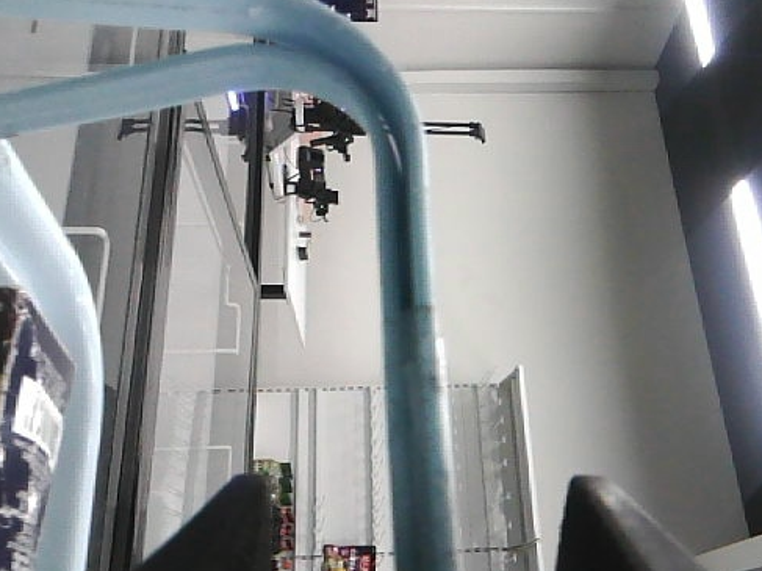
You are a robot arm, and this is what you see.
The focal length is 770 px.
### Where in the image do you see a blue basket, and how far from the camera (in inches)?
(406, 385), 4.5 inches

